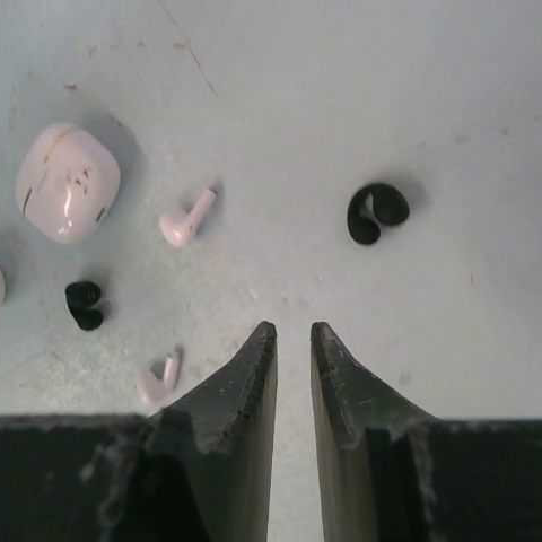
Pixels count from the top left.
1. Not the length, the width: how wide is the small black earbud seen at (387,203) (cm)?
1.7 cm
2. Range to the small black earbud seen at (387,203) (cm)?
19.3 cm
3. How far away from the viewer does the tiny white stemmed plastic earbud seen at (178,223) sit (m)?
0.221 m
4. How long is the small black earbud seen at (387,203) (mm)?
25 mm
